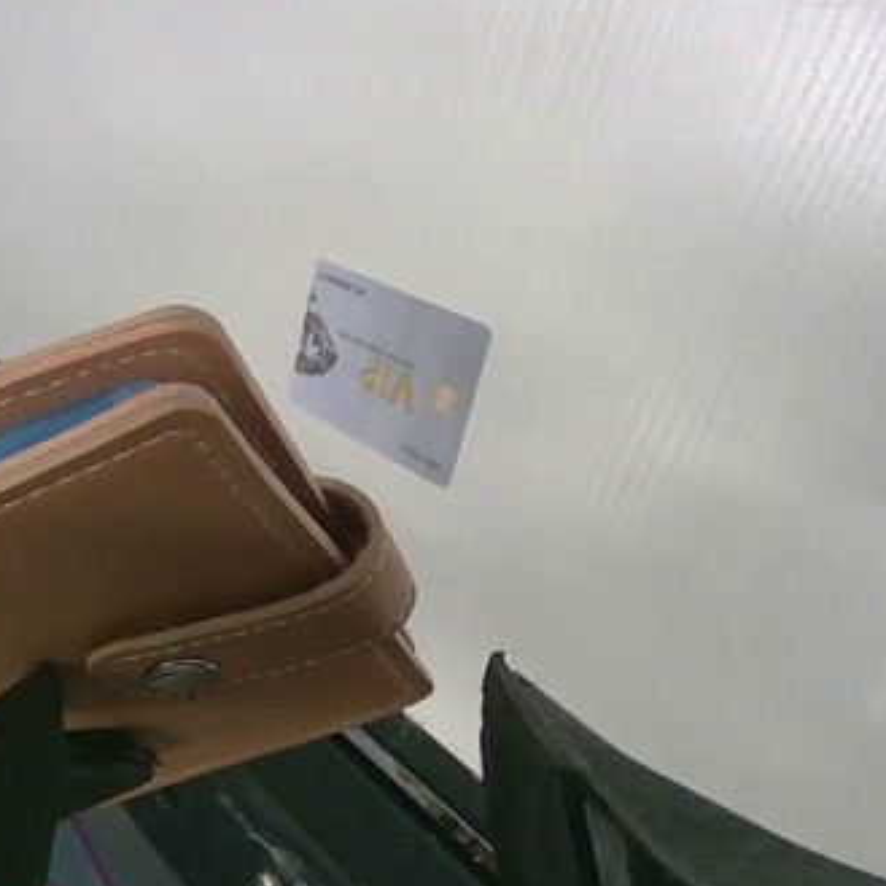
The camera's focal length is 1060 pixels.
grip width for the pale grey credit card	5.1 centimeters
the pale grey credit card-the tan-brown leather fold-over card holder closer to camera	the tan-brown leather fold-over card holder
